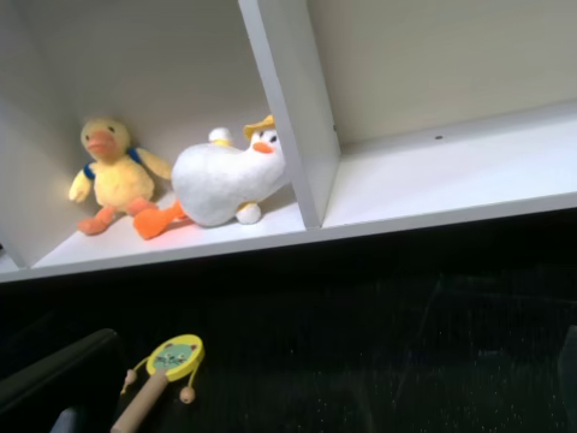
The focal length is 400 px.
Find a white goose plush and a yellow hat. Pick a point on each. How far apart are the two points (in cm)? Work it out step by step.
White goose plush: at (226, 178), depth: about 34.3 cm
Yellow hat: at (263, 125), depth: about 35.2 cm
Difference in the image plane: about 5.7 cm
Depth difference = 35.2 - 34.3 = 0.9 cm
Distance = sqrt(difference in the image plane^2 + depth difference^2) = sqrt(5.7^2 + 0.9^2) = 5.8 cm
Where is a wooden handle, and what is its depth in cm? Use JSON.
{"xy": [138, 408], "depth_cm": 29.7}
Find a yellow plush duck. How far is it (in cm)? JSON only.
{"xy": [117, 172], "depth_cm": 45.0}
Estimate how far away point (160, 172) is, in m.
0.488
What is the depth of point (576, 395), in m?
0.084
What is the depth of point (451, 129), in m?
0.444
